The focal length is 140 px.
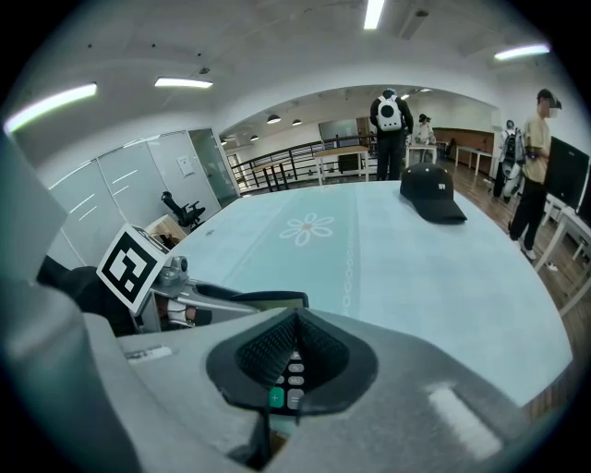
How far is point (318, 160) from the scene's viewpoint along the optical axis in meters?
2.393

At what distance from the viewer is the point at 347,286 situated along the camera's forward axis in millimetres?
211

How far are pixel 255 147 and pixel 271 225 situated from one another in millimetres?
6749

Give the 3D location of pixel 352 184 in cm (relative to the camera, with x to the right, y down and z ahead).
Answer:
(25.6, -25.4, 60.9)

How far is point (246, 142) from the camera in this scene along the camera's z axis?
5141mm

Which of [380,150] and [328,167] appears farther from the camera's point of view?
[328,167]

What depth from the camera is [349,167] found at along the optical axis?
329.9 centimetres

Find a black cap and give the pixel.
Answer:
(433, 197)

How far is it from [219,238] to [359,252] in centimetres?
45.6

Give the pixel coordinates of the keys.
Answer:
(295,381)

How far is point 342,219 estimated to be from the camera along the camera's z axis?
1.242 ft

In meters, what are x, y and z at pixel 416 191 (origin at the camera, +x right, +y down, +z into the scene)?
(0.347, -0.136, 0.322)

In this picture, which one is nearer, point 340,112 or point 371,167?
point 371,167

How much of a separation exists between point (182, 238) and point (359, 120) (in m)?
8.730

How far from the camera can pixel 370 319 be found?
0.527 feet

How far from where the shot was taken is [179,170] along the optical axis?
2.367 metres

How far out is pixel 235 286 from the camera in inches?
10.55

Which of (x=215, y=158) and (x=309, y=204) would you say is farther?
(x=215, y=158)

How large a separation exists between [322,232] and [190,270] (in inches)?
15.73
